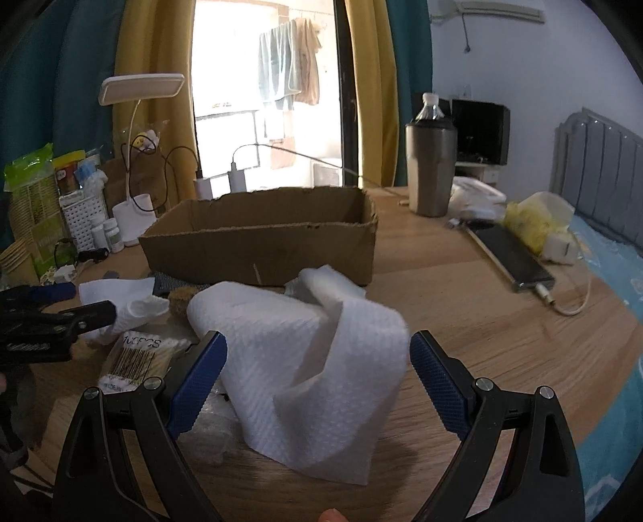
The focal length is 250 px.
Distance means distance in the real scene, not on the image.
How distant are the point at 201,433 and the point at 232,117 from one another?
6.398 ft

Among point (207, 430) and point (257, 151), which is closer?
point (207, 430)

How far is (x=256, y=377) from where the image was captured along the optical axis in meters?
0.119

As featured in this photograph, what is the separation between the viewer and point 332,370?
99mm

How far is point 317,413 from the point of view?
3.82 inches

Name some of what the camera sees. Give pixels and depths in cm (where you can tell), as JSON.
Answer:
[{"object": "smaller white cloth", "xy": [124, 304]}, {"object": "steel tumbler", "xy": [429, 168], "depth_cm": 34.3}]

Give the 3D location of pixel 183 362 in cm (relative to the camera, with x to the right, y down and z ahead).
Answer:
(-5.1, 3.8, 8.0)

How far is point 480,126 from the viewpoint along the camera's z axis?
1.264 metres

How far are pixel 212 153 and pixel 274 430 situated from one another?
1956 mm

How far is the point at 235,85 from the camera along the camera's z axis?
4.601ft

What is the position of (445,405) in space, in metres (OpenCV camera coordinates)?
(0.045, 0.051, 0.069)

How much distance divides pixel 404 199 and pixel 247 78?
1.691m

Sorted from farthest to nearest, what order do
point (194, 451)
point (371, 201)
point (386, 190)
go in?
point (386, 190) → point (371, 201) → point (194, 451)

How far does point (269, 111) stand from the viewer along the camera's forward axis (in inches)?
60.36

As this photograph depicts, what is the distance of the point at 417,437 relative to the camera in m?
0.109

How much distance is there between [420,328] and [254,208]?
0.257 m

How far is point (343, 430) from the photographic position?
95 mm

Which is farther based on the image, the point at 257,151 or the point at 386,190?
the point at 257,151
